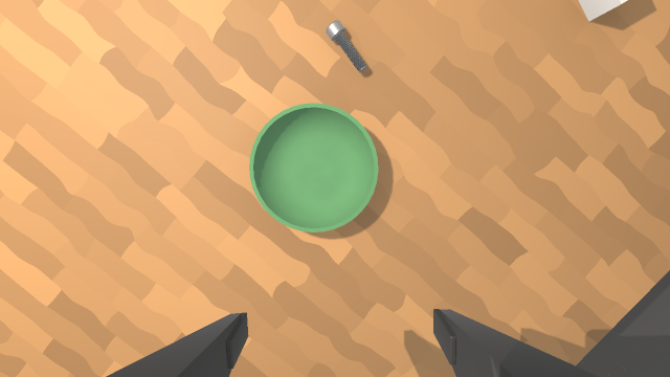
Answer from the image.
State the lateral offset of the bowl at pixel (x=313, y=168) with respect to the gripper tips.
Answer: 19 millimetres to the left
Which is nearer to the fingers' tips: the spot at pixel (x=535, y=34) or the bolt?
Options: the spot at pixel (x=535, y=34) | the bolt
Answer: the bolt
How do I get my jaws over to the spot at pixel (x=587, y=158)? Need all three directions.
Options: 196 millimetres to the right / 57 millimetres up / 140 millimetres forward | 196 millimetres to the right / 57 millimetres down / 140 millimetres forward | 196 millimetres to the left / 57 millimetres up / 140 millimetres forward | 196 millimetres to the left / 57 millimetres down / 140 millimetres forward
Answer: 196 millimetres to the right / 57 millimetres up / 140 millimetres forward
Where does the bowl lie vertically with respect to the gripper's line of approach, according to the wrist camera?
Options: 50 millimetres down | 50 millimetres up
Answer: 50 millimetres up
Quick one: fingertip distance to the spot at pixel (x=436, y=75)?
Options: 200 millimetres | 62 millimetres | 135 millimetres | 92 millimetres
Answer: 200 millimetres
